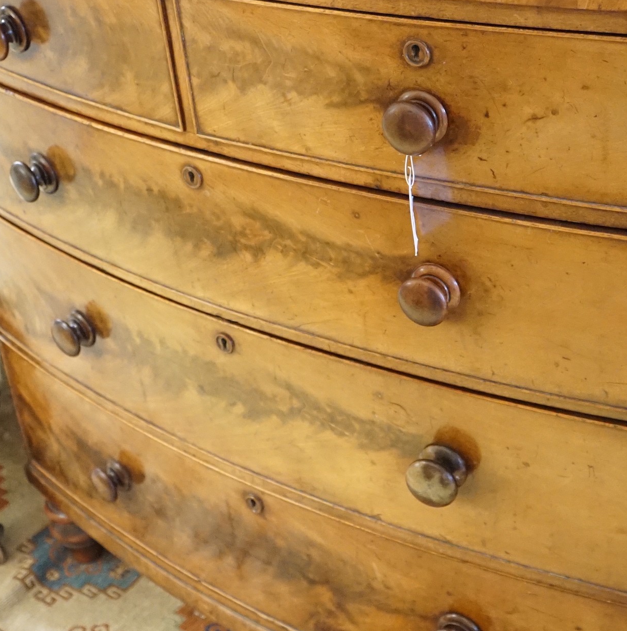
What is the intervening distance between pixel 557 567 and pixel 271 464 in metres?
0.35

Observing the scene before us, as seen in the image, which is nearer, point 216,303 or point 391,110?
point 391,110

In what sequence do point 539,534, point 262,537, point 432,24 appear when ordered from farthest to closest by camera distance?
1. point 262,537
2. point 539,534
3. point 432,24

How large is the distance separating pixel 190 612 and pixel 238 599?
283 millimetres

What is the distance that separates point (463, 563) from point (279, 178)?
1.43 feet

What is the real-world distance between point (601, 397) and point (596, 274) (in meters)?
0.12

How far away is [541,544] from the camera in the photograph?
1216 mm

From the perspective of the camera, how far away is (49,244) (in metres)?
1.55

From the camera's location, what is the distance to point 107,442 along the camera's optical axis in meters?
1.67

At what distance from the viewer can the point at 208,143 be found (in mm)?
1241

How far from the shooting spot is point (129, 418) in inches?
62.2

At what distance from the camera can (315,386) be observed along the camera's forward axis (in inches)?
51.3

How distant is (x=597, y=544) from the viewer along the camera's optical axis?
3.86ft

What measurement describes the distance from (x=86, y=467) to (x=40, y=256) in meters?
0.32

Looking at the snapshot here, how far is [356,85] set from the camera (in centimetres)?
108

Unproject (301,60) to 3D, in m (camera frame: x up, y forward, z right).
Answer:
(0.22, 1.11, -0.01)

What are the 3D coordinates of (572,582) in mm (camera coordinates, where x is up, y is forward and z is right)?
(-257, 1218, 249)

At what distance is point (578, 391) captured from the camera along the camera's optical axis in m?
1.10

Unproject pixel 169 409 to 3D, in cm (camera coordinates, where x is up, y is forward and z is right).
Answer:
(-11, 151, -17)

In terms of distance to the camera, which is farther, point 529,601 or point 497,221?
point 529,601

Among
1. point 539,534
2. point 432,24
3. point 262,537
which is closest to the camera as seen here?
point 432,24

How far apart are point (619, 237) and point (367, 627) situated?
0.63 metres

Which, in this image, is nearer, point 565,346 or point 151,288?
point 565,346
